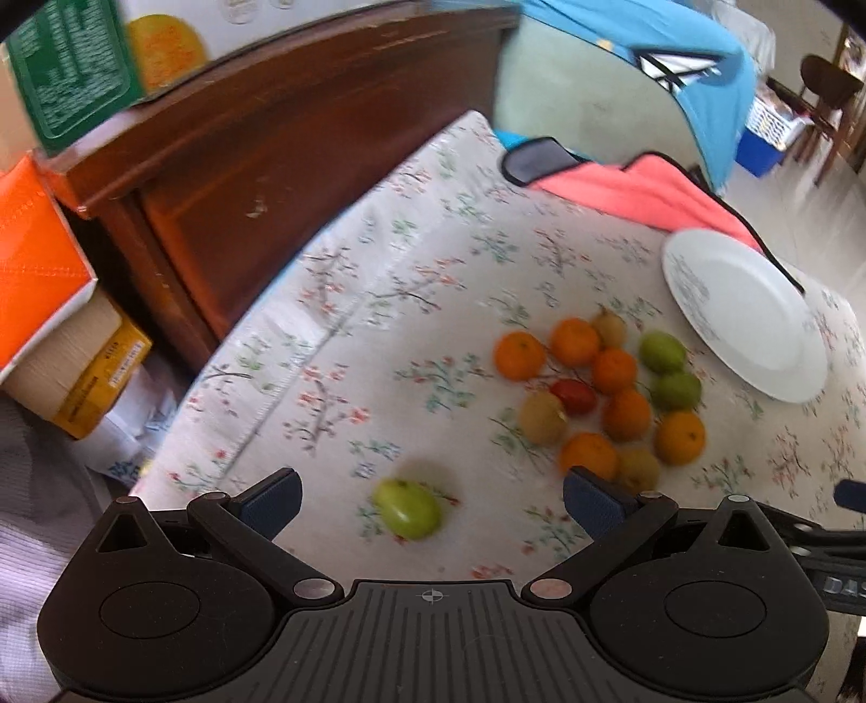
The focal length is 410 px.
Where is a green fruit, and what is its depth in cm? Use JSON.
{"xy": [410, 511], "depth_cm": 18.8}
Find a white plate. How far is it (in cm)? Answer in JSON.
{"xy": [737, 301], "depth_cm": 29.8}
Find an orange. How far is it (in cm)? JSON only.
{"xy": [681, 438], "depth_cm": 20.5}
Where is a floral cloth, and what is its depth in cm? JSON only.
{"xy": [356, 374], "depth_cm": 25.4}
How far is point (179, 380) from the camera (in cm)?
40.4
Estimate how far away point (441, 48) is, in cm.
28.0
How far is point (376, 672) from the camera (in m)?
0.043
